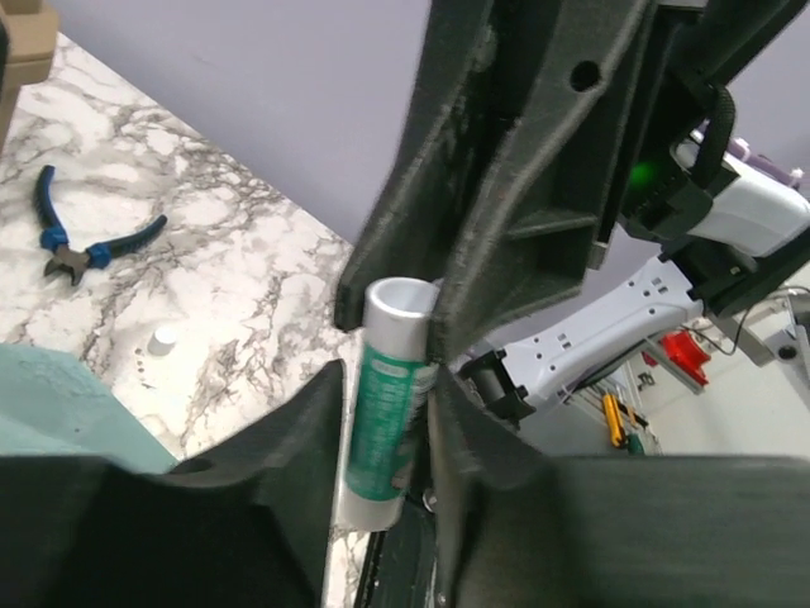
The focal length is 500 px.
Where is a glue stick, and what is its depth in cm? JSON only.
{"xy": [395, 380], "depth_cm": 11.6}
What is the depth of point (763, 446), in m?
2.293
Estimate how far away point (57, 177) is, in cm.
51.3
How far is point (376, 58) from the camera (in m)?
0.652
